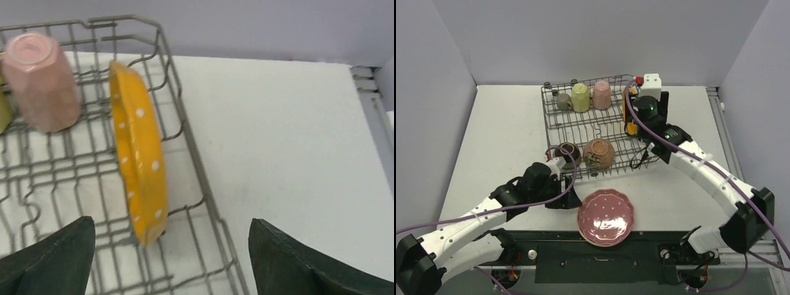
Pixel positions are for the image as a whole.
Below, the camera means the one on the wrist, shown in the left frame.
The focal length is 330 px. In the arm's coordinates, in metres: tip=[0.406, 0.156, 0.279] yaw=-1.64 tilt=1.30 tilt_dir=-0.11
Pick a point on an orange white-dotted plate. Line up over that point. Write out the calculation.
Orange white-dotted plate: pixel (141, 164)
Going straight down, the gripper lands at: (144, 290)
Offset right in the image ≈ -0.014 m
Offset up in the image ≈ 0.080 m
Image right, in the arm's axes = (cos(yaw), sin(yaw)) = (cos(-1.64), sin(-1.64)) = (-0.069, -0.998)
Image up, in the arm's axes = (-sin(yaw), cos(yaw)) = (0.998, -0.069)
Move = offset right * image right + offset up * image up = -0.014 * (-0.069, -0.998) + 0.080 * (0.998, -0.069) = (0.081, 0.008) m
Goal = tip + move = (0.406, 0.156) + (0.081, 0.008) = (0.487, 0.164) m
Length of the move = sqrt(0.081^2 + 0.008^2) = 0.081 m
Lined up before moving (within 0.02 m)? 0.081 >= 0.02, so no
